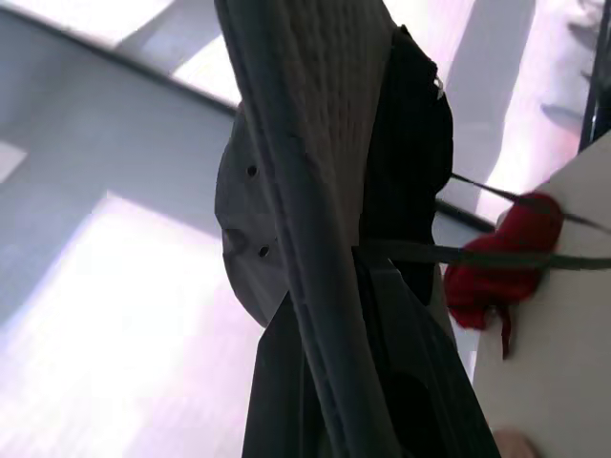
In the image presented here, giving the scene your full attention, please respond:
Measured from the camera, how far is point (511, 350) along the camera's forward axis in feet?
1.706

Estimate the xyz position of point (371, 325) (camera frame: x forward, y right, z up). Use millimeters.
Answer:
(69, 12, -18)

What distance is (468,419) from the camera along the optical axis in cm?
5.9

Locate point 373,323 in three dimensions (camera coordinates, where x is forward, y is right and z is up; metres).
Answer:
(0.069, 0.013, -0.017)

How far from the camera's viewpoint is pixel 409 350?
65mm

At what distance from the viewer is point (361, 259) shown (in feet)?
0.270

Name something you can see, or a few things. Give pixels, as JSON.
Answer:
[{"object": "grey cap", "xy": [316, 143]}]

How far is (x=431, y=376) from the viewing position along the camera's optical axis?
0.062 meters

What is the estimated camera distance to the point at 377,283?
2.95 inches

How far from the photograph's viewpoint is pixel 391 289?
74mm

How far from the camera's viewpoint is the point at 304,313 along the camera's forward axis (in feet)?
0.207

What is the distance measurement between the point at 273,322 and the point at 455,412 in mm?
35
